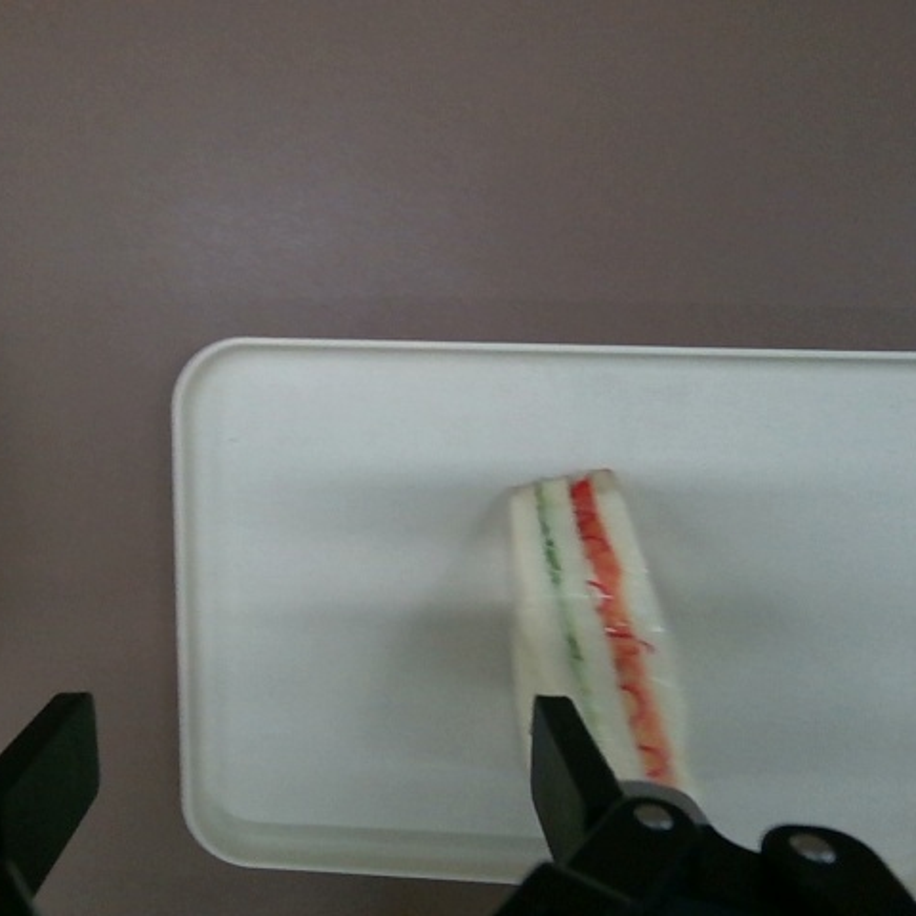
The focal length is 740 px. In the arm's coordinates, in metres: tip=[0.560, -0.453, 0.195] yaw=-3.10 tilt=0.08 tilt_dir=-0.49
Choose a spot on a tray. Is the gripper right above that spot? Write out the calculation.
Tray: pixel (333, 535)
Going straight down, the gripper lands at: (377, 527)
Error right in the picture ≈ -0.021 m
Error up in the picture ≈ -0.004 m
Picture right, in the arm's axes = (cos(yaw), sin(yaw)) = (cos(-3.10), sin(-3.10)) = (-0.999, -0.042)
Picture up, in the arm's axes = (-sin(yaw), cos(yaw)) = (0.042, -0.999)
Move = error right · picture right + error up · picture up = -0.021 · (-0.999, -0.042) + (-0.004) · (0.042, -0.999) = (0.021, 0.005) m
Goal = tip + move = (0.560, -0.453) + (0.021, 0.005) = (0.581, -0.448) m
Length of the move = √(0.021² + 0.005²) = 0.022 m
Lined up (within 0.02 m)? 0.022 ≥ 0.02, so no
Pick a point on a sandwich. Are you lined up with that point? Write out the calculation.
Sandwich: pixel (600, 630)
Going straight down, the gripper lands at: (377, 527)
Error right in the picture ≈ 0.093 m
Error up in the picture ≈ -0.032 m
Picture right, in the arm's axes = (cos(yaw), sin(yaw)) = (cos(-3.10), sin(-3.10)) = (-0.999, -0.042)
Picture up, in the arm's axes = (-sin(yaw), cos(yaw)) = (0.042, -0.999)
Move = error right · picture right + error up · picture up = 0.093 · (-0.999, -0.042) + (-0.032) · (0.042, -0.999) = (-0.094, 0.028) m
Goal = tip + move = (0.560, -0.453) + (-0.094, 0.028) = (0.466, -0.425) m
Length of the move = √((-0.094)² + 0.028²) = 0.098 m
Lined up (within 0.02 m)? 0.098 ≥ 0.02, so no
